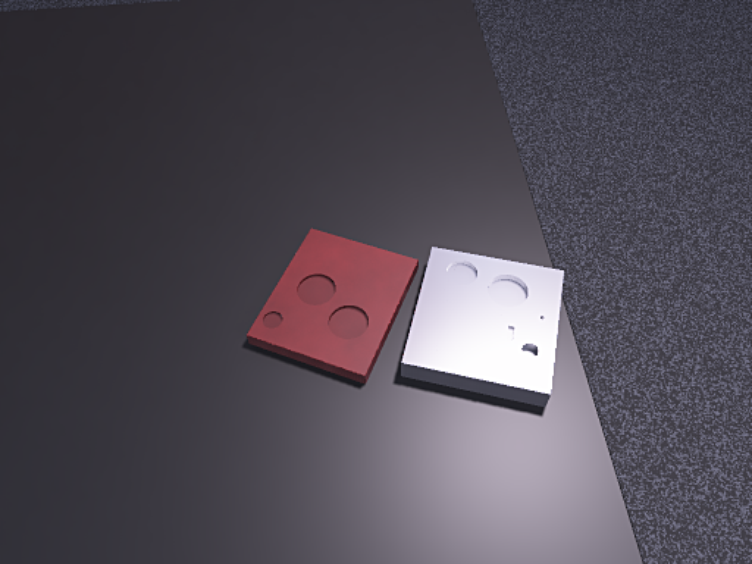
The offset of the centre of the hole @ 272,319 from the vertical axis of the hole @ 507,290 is 24 centimetres.
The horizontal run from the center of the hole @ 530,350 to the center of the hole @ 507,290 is 7 centimetres.
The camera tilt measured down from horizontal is 53°.
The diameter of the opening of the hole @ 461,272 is 3 centimetres.
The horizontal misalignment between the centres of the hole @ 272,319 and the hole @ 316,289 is 6 centimetres.
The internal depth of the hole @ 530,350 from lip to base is 1 centimetre.
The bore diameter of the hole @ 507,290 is 4 centimetres.
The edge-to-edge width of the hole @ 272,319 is 2 centimetres.
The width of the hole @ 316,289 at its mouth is 4 centimetres.
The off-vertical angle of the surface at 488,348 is 90°.
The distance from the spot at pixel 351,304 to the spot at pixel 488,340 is 14 centimetres.
